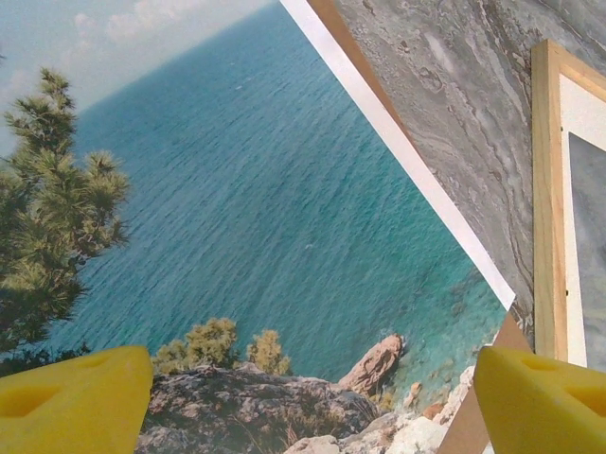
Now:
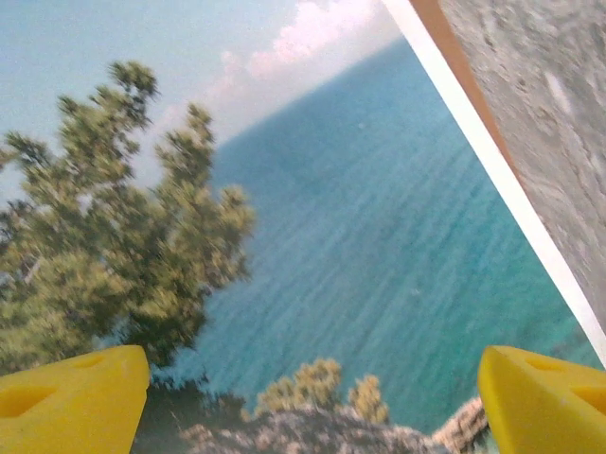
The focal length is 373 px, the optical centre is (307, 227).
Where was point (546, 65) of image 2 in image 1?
[426, 28]
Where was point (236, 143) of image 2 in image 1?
[100, 108]
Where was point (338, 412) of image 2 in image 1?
[237, 369]
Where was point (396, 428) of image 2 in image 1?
[300, 379]
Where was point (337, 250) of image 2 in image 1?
[222, 210]
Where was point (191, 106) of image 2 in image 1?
[44, 71]
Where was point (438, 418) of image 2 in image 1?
[343, 364]
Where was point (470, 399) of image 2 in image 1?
[374, 344]
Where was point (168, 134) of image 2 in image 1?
[18, 101]
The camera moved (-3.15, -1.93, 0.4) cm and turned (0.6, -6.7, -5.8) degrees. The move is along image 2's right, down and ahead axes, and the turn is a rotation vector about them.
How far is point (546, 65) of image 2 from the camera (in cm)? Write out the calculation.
Same point in image 1: (426, 28)
Lens distortion: small
With the camera's turn undone = (426, 28) rotated by (-0.6, 6.7, 5.8) degrees = (496, 39)
Parallax in x = 496 − 546 = -50 px
Pixels from centre = 496 − 307 = 189 px
Depth = (focal length × move right − pixels from centre × move ahead) ÷ parallax = (373 × (-3.15) − 189 × 0.4) ÷ (-50) = (-1174.95 − 75.6) ÷ (-50) = -1250.55 ÷ (-50) = 25.0 cm
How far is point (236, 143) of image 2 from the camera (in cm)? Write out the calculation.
Same point in image 1: (100, 108)
Lens distortion: small
With the camera's turn undone = (100, 108) rotated by (-0.6, 6.7, 5.8) degrees = (166, 101)
Parallax in x = 166 − 236 = -70 px
Pixels from centre = 166 − 307 = -141 px
Depth = (focal length × move right − pixels from centre × move ahead) ÷ parallax = (373 × (-3.15) − (-141) × 0.4) ÷ (-70) = (-1174.95 − (-56.4)) ÷ (-70) = -1118.55 ÷ (-70) = 16.0 cm
